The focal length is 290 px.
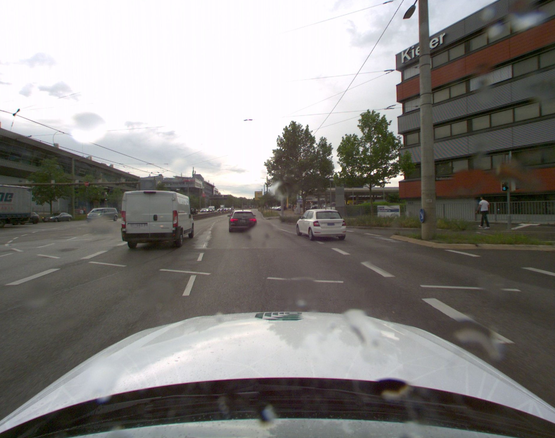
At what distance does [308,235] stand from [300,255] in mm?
6553

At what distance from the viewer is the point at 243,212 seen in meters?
17.7

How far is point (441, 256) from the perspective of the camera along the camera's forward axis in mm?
8681

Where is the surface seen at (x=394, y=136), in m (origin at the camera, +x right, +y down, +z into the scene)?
(8.34, -5.82, 20.34)

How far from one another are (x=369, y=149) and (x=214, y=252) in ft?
55.2

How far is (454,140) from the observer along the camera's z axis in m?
29.6

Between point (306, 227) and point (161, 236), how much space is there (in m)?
6.77

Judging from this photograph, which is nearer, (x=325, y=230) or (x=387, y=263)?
(x=387, y=263)

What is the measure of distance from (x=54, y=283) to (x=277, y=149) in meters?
26.5

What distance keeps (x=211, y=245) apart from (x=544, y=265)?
34.3 feet

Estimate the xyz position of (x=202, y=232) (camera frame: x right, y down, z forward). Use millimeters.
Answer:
(-4826, 803, 18423)

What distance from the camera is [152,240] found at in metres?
10.3

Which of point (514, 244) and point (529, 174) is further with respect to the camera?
point (529, 174)

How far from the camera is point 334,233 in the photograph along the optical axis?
1258 centimetres

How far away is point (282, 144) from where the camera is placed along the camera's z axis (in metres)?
31.1

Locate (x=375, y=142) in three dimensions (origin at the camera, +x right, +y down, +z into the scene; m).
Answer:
(7.14, -5.52, 20.79)

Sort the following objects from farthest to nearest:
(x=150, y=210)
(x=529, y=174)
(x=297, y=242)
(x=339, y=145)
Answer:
(x=529, y=174)
(x=339, y=145)
(x=297, y=242)
(x=150, y=210)

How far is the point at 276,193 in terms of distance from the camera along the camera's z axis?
204ft

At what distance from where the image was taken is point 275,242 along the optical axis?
12.7m

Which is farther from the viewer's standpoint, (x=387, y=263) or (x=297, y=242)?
(x=297, y=242)

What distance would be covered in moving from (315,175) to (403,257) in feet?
65.8

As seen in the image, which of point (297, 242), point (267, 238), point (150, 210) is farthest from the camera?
point (267, 238)

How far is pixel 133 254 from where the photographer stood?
996 centimetres
